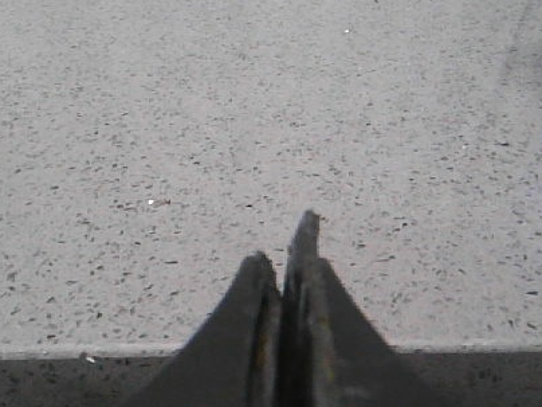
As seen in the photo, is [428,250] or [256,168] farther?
[256,168]

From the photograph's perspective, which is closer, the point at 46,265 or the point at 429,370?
the point at 429,370

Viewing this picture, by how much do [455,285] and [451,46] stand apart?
20.0cm

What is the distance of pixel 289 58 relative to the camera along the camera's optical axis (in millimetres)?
353

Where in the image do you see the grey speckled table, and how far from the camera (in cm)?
(199, 90), 32.2 cm

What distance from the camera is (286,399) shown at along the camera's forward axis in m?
0.098

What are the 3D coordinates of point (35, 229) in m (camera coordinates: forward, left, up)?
(0.234, 0.082, -0.009)

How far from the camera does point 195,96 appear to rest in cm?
31.8

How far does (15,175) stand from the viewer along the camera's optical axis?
0.860 ft

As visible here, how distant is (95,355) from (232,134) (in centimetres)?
12.6

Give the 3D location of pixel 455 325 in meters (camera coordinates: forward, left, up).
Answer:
(0.192, -0.053, -0.035)

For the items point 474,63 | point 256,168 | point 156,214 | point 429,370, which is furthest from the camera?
point 474,63

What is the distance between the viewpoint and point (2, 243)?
227mm

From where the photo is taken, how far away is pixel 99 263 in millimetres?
218

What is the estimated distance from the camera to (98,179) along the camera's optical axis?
0.848 feet

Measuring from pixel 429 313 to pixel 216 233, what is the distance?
7.7 cm

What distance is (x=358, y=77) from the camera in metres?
0.333

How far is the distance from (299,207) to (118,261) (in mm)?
66
